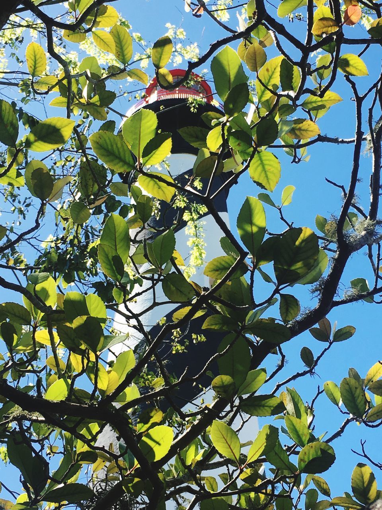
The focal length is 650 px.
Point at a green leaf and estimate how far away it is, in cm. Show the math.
Pixel: (251, 224)
Edge pixels: (251, 196), (253, 256)
Apparent size = sqrt((253 - 251)^2 + (256 - 196)^2) = 60 px
Actual size: about 7.8 cm
Distance = focal length * actual size / apparent size = 650 * 7.8 / 60 = 84.5 cm
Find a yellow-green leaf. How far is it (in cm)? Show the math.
Pixel: (49, 134)
Edge pixels: (25, 146), (75, 122)
Apparent size = sqrt((75 - 25)^2 + (146 - 122)^2) = 55 px
Actual size: about 8.2 cm
Distance = focal length * actual size / apparent size = 650 * 8.2 / 55 = 96.9 cm
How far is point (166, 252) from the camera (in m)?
0.88
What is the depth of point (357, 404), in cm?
111.3
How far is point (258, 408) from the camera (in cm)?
90.5
